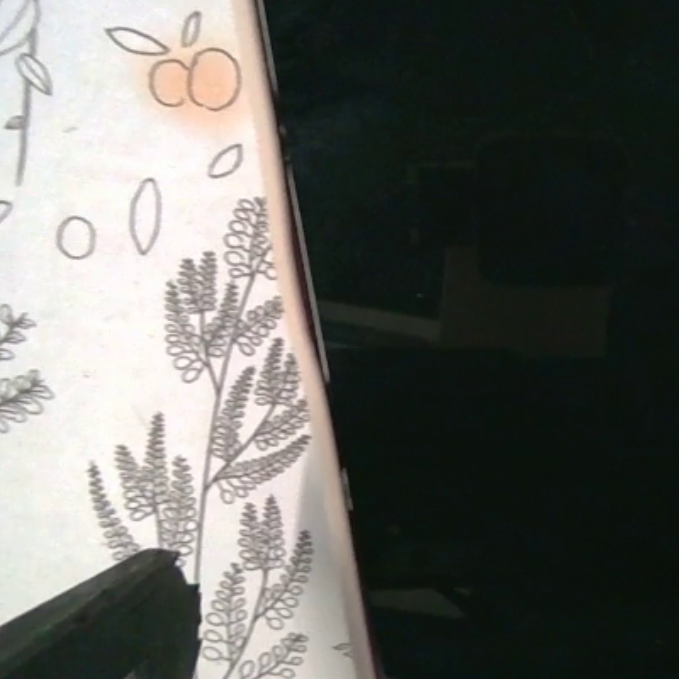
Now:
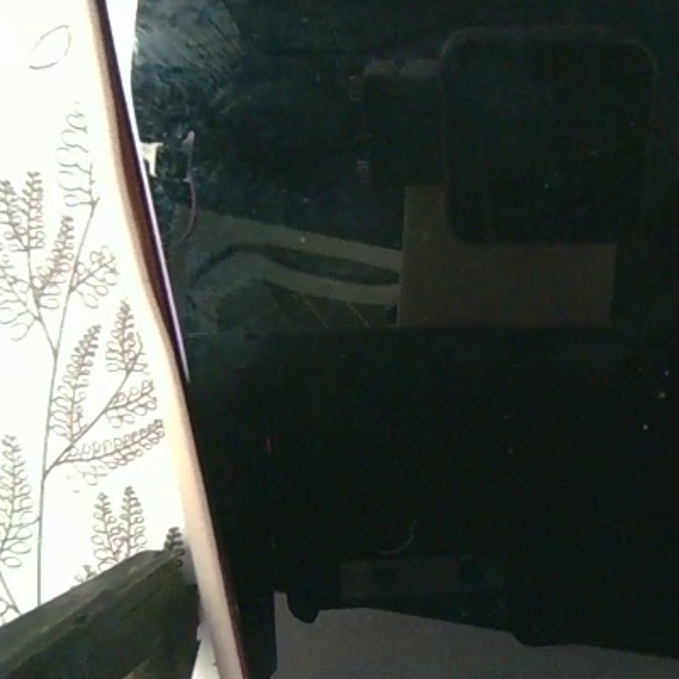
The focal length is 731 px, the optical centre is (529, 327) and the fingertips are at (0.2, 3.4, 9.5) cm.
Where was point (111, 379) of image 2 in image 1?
[260, 410]
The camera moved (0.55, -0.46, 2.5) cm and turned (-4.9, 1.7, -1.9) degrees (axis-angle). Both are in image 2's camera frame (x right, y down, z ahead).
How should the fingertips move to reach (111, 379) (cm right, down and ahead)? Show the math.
Match in image 1: (260, 410)
Lens distortion: small
Corrected for the turn = (260, 410) rotated by (4.9, -1.7, 1.9) degrees = (235, 338)
Parallax in x = 235 - 111 = 124 px
Pixels from centre = 235 - 529 = -294 px
Depth = (focal length × move right - pixels from centre × move ahead) / parallax = (731 × 0.55 - (-294) × 2.5) / 124 = (402.05 - (-735)) / 124 = 1137.05 / 124 = 9.2 cm
Right of the camera = (x - centre x) × depth / focal length = (111 - 529) × 9.2 / 731 = -5.3 cm
Down from the camera = (y - centre y) × depth / focal length = (379 - 327) × 9.2 / 731 = 0.7 cm
From the fingertips = (right, down, depth) - fingertips = (-5.3, 0.7, 9.2) - (0.2, 3.4, 9.5) = (-5.5, -2.7, -0.3) cm
Would the fingertips close on that exact spot? no
